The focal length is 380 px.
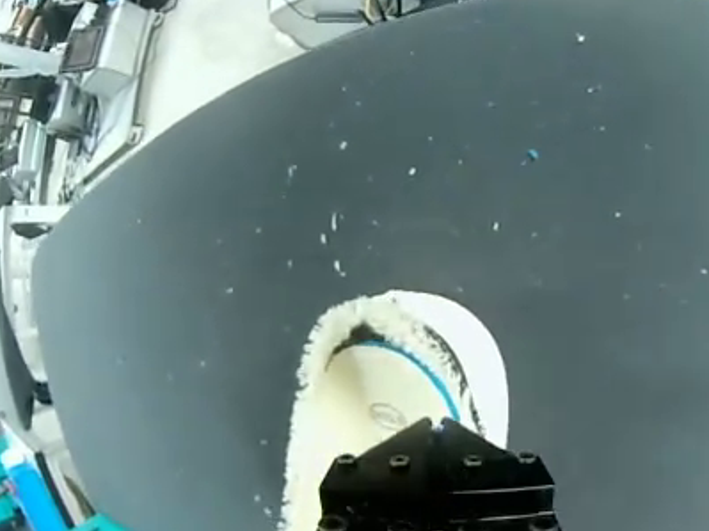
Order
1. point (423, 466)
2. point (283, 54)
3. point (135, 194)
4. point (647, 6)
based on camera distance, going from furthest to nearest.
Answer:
point (283, 54) → point (135, 194) → point (647, 6) → point (423, 466)

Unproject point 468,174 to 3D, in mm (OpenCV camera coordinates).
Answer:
(47, -39, 150)

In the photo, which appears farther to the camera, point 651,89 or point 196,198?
point 196,198

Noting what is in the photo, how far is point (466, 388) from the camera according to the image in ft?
0.346

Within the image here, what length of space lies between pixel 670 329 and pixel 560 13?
0.509 ft

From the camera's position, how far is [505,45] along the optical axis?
141 mm

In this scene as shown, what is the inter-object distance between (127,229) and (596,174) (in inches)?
12.20

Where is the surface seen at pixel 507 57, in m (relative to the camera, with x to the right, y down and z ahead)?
(0.063, -0.096, 0.141)

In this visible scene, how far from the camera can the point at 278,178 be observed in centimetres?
19.1

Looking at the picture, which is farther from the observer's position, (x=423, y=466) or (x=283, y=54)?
(x=283, y=54)

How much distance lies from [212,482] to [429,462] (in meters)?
0.224

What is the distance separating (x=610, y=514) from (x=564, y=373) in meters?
0.085

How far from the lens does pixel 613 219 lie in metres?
0.124

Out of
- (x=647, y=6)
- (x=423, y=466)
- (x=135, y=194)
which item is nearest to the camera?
(x=423, y=466)

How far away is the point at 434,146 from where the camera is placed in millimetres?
156

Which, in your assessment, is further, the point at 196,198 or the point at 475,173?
the point at 196,198

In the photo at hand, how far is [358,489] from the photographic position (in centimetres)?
7.3

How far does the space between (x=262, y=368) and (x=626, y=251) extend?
0.620ft

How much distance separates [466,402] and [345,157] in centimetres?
12.2

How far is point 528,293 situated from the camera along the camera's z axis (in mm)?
140

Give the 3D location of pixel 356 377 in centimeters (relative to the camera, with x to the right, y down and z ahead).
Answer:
(0.0, 3.7, 12.3)

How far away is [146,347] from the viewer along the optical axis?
251mm

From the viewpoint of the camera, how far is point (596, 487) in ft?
0.413
